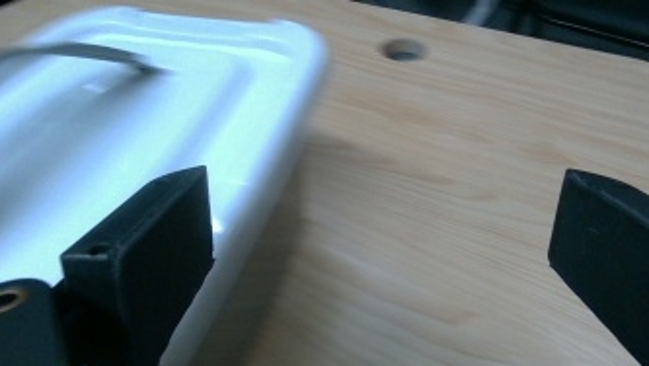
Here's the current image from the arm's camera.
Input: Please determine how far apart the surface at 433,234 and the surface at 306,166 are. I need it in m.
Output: Roughly 0.115 m
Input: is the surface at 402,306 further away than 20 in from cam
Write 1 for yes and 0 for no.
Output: 0
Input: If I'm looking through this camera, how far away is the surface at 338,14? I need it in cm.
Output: Roughly 52.3 cm
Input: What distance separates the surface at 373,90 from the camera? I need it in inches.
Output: Roughly 16.1 in
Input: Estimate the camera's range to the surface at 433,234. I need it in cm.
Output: Roughly 29.1 cm
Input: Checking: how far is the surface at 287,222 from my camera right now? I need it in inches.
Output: Roughly 12.1 in
